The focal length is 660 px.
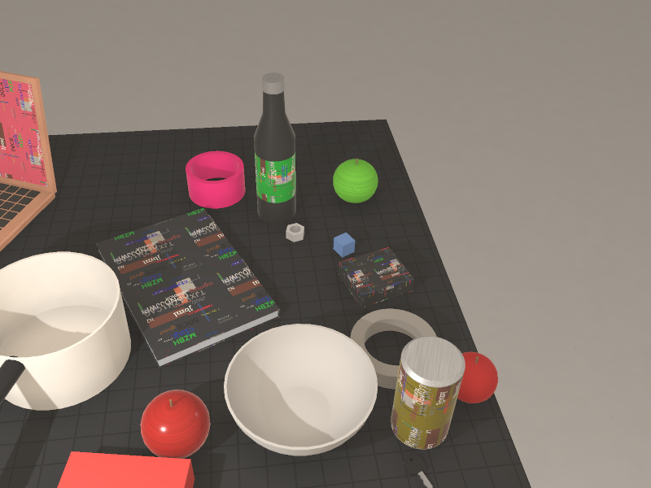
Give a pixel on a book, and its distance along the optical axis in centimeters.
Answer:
(185, 285), 89.2 centimeters

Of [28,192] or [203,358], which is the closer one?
[203,358]

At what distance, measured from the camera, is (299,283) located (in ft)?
3.032

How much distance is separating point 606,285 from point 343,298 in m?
1.322

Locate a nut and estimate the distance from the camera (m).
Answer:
(294, 232), 1.006 m

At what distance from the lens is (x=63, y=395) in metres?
0.746

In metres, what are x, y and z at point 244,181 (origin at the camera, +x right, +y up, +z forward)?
(-0.131, 0.101, 1.067)

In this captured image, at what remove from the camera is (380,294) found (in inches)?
35.07

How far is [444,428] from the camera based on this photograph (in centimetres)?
71.4

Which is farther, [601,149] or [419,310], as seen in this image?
[601,149]

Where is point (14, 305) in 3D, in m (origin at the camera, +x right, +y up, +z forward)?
(-0.391, -0.077, 0.828)

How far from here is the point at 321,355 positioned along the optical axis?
0.797 metres

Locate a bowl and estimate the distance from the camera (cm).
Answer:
(300, 389), 78.5 cm

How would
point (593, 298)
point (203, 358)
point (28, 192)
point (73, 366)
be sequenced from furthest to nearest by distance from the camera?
point (593, 298)
point (28, 192)
point (203, 358)
point (73, 366)

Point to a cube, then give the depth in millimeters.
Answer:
(343,245), 954 millimeters

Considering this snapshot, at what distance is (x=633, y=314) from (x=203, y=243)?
1403 mm

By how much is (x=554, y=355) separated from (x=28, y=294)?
1.359 metres

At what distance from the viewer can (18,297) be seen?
2.715 feet

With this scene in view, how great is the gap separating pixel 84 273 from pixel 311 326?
0.985 ft

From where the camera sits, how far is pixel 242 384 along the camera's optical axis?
0.758 meters

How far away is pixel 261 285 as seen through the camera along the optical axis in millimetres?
896
